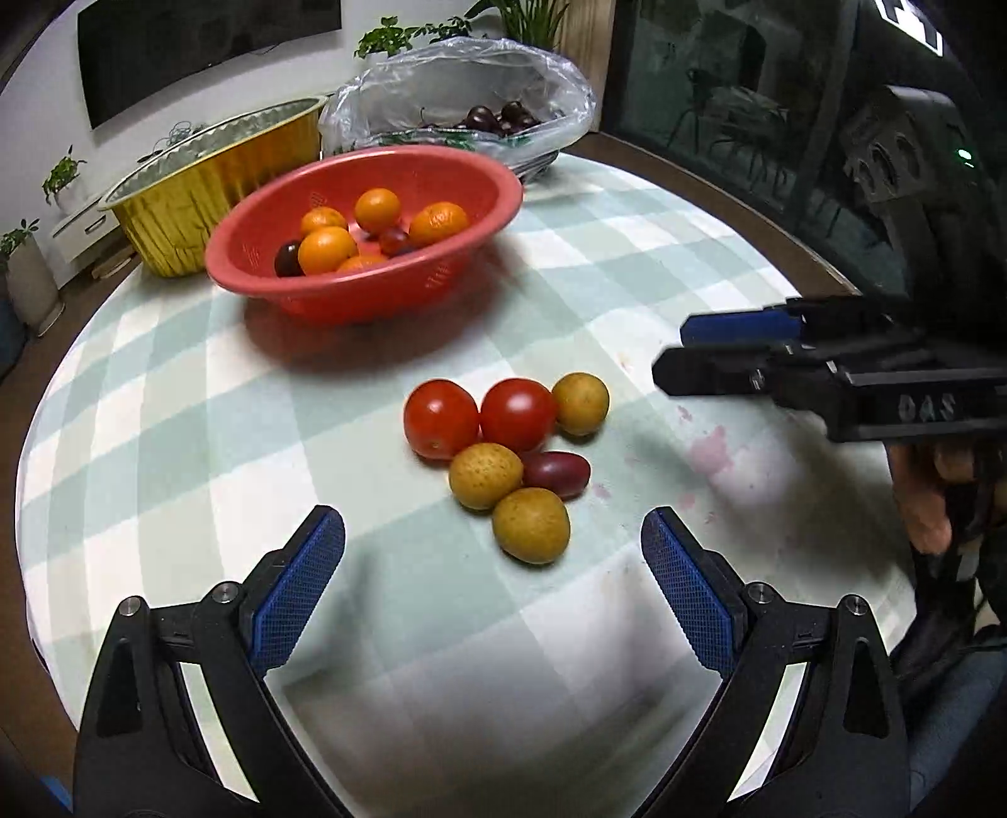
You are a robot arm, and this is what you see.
<question>What depth direction, closer to the camera or farther from it, takes the small orange @ (323, 248) to the speckled tan round fruit @ (484, 472)?</question>
<answer>Closer</answer>
<question>Would getting the red bowl @ (425, 174) to the speckled tan round fruit @ (484, 472) involve moving it closer to the camera or farther from the camera?</question>
<answer>Closer</answer>
<question>The speckled tan round fruit @ (484, 472) is fixed in place; which horizontal direction should the small orange @ (323, 248) be shifted to reach it?</question>
<answer>Right</answer>
<question>Suppose the fingers open to 1 centimeter. Is the speckled tan round fruit @ (484, 472) narrow enough to slip between them? Answer yes or no.</question>
<answer>No</answer>
<question>Moving the red bowl @ (425, 174) toward the speckled tan round fruit @ (484, 472): up or down, as seen in the picture?</question>
<answer>Down</answer>
<question>Compared to the small orange @ (323, 248), is the speckled tan round fruit @ (484, 472) down or up on screen?</question>
<answer>Down</answer>
